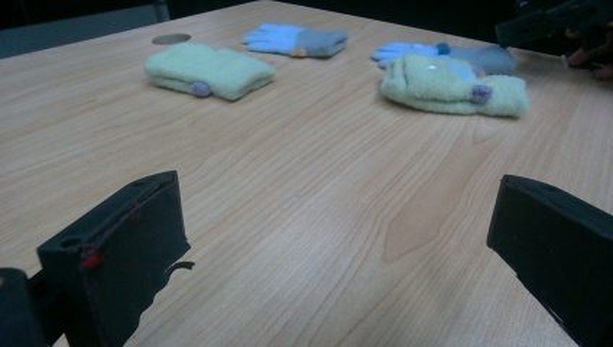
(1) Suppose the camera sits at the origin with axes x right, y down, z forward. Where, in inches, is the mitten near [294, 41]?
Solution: (-0.6, -6.1, 14.5)
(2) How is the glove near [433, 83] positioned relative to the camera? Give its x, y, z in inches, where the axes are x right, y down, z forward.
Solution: (3.9, -2.8, 9.7)
